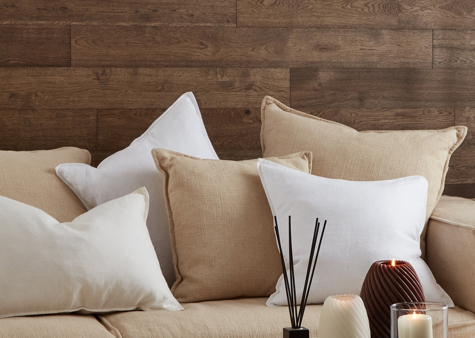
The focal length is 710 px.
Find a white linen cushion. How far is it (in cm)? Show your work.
Pixel: (347, 228)
Opposite edges: (271, 210), (418, 246)
Apparent size = √((418 − 271)² + (246 − 210)²) = 151 px
Real size ≈ 40.2 cm
Distance from the camera = focal length × real size / apparent size = 710 × 40.2 / 151 = 189.0 cm
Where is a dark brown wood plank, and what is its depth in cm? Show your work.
Pixel: (248, 48)
Opposite edges: (71, 45), (430, 48)
Apparent size = √((430 − 71)² + (48 − 45)²) = 359 px
Real size ≈ 124.3 cm
Distance from the camera = focal length × real size / apparent size = 710 × 124.3 / 359 = 245.8 cm
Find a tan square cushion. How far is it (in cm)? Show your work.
Pixel: (360, 148)
Opposite edges: (261, 129), (447, 167)
Apparent size = √((447 − 261)² + (167 − 129)²) = 190 px
Real size ≈ 56.5 cm
Distance from the camera = focal length × real size / apparent size = 710 × 56.5 / 190 = 211.1 cm
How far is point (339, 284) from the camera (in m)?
1.854
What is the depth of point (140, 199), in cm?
186.7
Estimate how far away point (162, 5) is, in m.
2.399
